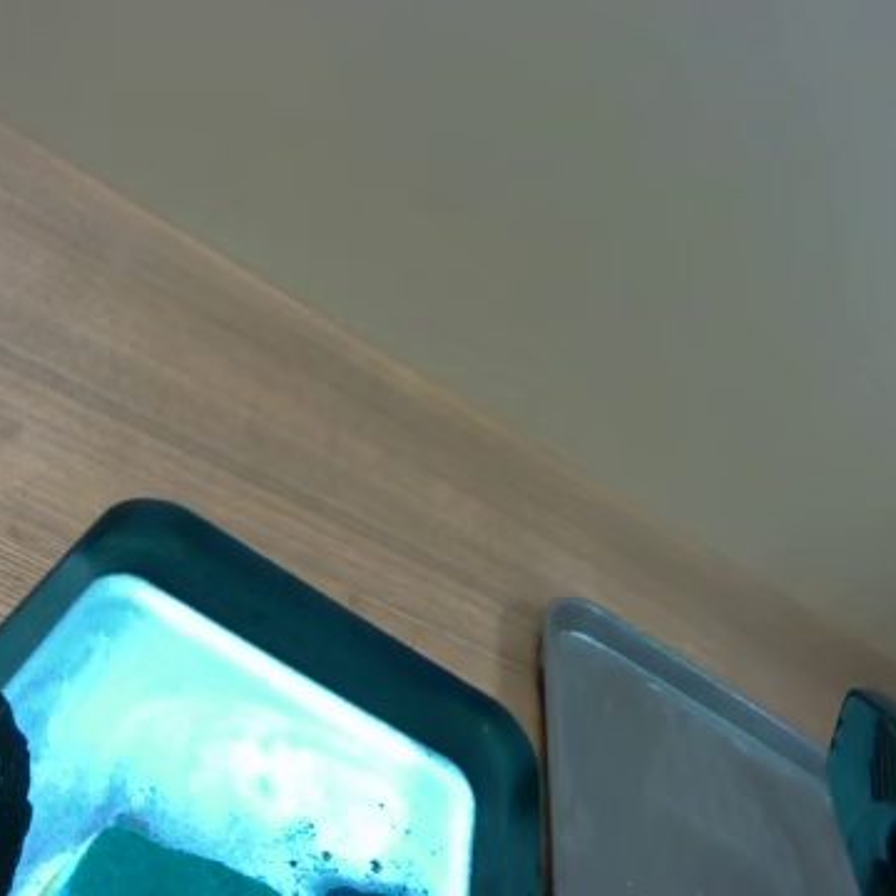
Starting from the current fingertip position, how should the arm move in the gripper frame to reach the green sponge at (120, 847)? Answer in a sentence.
I'd say 7.7 cm to the left, 10.6 cm down and 6.6 cm forward.

